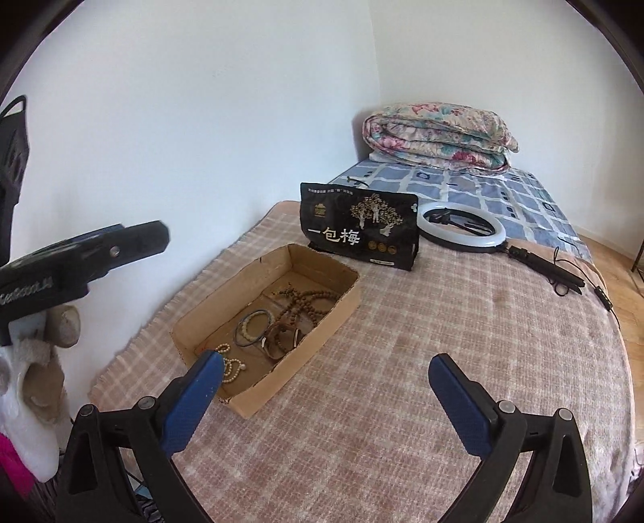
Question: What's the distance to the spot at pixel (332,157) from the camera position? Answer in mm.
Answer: Estimated at 938 mm.

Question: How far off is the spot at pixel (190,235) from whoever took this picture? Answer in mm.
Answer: 483 mm, roughly.

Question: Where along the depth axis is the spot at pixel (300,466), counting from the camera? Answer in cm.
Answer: Roughly 21.7 cm.

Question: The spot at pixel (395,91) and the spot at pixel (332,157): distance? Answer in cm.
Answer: Around 80.9 cm.

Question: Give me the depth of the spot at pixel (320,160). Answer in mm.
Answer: Close to 861 mm.

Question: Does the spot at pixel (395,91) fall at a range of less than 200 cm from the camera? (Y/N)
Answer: Y.

